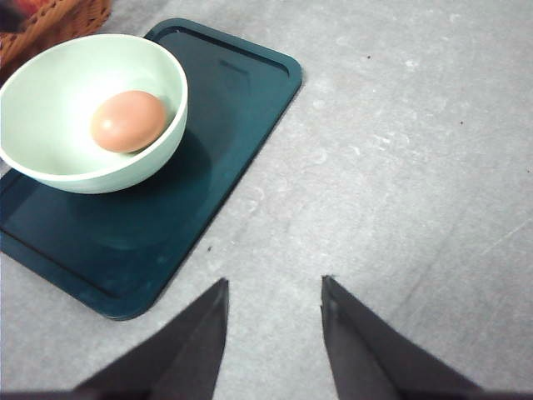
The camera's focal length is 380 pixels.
Before the grasp: does the egg fit within a 10 cm grip aperture?
Yep.

distance camera the basket
Use cm. Tell me briefly.
The camera is 32.6 cm from the basket.

please estimate depth for the bowl
Use cm. Tell me briefly.
28.6 cm or so.

